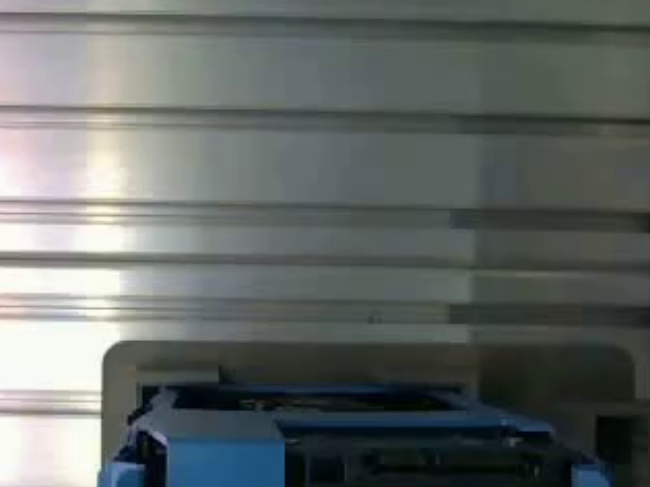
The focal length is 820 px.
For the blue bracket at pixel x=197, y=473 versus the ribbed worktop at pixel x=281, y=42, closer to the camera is the blue bracket.
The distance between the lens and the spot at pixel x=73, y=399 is 32.8 centimeters.
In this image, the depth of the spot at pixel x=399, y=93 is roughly 35.7 centimeters.
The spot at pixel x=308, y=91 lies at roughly 35.2 centimeters from the camera.
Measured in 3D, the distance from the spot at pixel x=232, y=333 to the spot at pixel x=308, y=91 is 10.7 centimeters.
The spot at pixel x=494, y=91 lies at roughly 36.2 centimeters from the camera.
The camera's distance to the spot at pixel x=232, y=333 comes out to 33.8 centimeters.
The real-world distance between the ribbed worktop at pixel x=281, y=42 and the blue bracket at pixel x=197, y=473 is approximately 22.2 centimeters.
